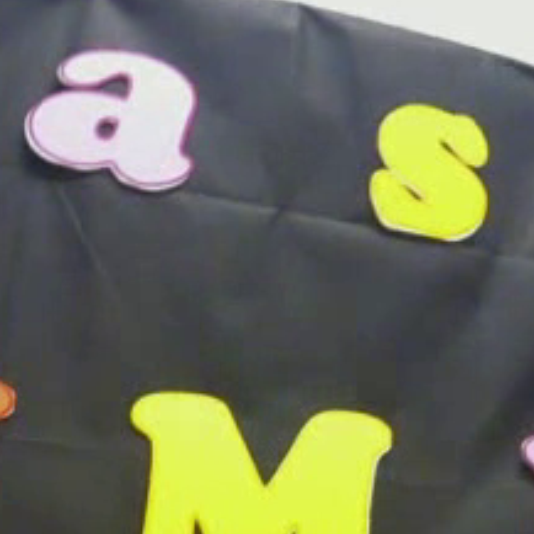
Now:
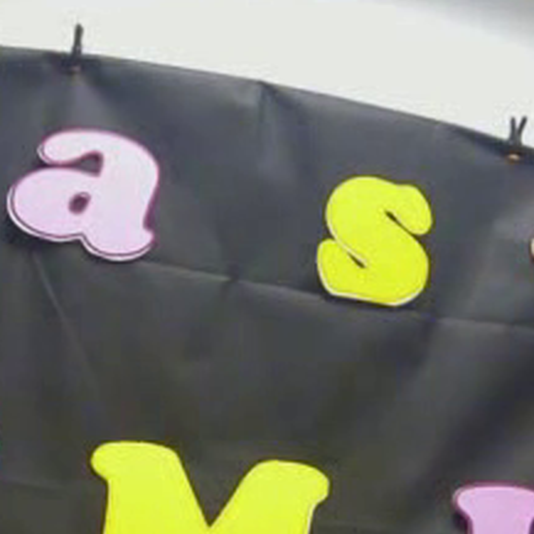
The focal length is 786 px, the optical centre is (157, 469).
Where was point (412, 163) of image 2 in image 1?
[463, 93]
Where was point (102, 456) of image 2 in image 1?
[142, 410]
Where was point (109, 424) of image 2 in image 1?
[149, 374]
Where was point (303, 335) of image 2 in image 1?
[359, 273]
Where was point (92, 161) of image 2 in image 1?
[119, 83]
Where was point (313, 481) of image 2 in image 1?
[375, 432]
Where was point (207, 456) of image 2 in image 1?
[260, 407]
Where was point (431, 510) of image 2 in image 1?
[498, 463]
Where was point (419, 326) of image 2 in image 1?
[478, 263]
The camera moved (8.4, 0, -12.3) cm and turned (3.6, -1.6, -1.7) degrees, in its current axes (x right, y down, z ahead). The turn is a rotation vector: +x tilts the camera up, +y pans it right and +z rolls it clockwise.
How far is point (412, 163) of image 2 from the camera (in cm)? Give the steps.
In image 1: (463, 93)
Lens distortion: too large to triangulate
Depth: about 110.8 cm
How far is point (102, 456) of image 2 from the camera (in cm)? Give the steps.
In image 1: (142, 410)
Lens distortion: too large to triangulate
Depth: about 104.8 cm
